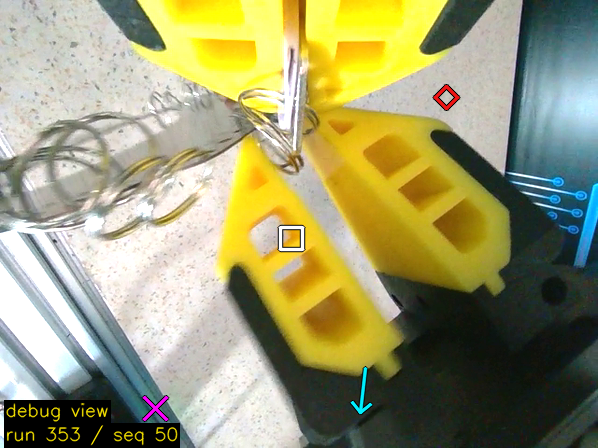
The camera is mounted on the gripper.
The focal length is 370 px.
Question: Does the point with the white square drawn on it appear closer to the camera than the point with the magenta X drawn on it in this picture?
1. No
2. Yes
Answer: 2. Yes

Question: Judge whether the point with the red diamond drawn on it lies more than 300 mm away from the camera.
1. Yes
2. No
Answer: 1. Yes

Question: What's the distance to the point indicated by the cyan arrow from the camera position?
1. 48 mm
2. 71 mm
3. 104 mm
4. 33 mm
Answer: 2. 71 mm

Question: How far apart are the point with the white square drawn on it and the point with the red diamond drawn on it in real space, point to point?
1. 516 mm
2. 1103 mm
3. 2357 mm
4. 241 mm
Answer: 1. 516 mm

